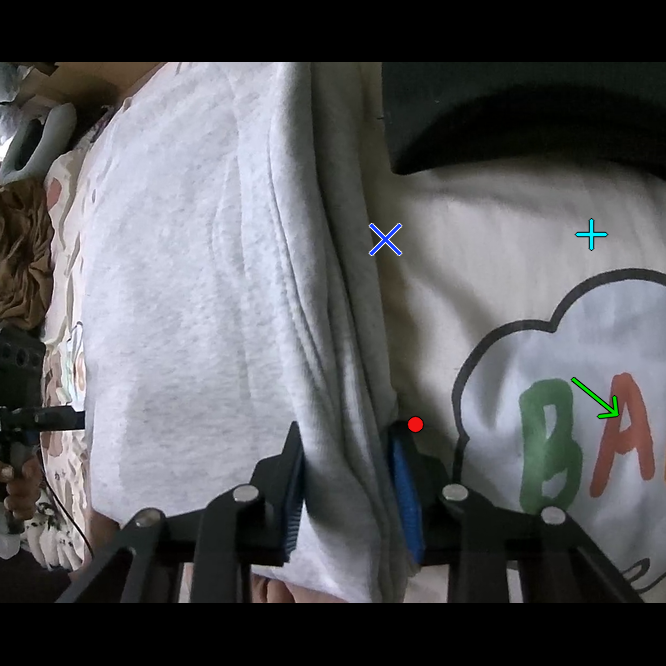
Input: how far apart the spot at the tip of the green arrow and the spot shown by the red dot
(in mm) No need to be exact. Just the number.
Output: 74
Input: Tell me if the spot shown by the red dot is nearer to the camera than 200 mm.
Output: yes
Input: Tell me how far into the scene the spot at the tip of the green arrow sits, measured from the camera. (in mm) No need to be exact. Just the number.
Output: 76
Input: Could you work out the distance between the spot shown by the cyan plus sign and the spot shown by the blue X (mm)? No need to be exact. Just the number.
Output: 76
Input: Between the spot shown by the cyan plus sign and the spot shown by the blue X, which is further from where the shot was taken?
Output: spot shown by the blue X
